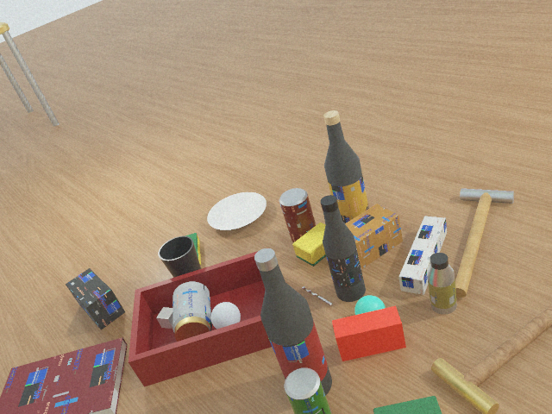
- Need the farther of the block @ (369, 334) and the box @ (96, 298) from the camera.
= box
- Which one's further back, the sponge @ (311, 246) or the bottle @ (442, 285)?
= sponge
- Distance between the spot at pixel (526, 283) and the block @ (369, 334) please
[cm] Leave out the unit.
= 31.9
